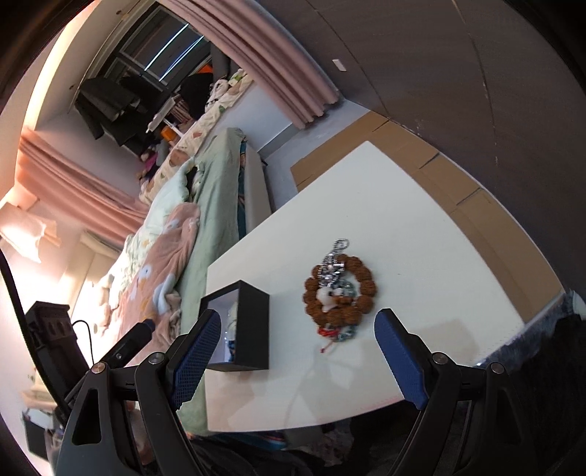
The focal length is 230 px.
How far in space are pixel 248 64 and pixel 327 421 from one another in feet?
5.521

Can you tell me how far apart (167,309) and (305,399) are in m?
0.455

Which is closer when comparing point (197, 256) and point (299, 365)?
point (299, 365)

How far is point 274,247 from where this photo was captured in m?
0.378

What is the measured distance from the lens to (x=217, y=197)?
0.771 metres

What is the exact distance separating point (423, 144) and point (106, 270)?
2862 mm

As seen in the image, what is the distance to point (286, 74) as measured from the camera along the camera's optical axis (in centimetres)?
115.3

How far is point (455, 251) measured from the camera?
0.182 m

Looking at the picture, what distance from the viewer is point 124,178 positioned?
1.761m

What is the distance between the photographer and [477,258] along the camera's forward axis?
16.2 cm

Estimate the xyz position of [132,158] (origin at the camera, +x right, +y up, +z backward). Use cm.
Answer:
(-192.3, 111.8, -197.2)

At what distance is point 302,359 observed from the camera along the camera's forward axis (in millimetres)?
244

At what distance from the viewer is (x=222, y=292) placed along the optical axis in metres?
0.324

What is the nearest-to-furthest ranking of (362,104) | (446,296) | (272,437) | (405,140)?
(446,296), (272,437), (405,140), (362,104)

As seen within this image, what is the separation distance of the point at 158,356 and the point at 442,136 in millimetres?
942

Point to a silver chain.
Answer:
(333, 262)

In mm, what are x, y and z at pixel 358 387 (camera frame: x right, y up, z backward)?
(61, -130, -186)

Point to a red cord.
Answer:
(328, 335)

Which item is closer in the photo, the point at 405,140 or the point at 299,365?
the point at 299,365
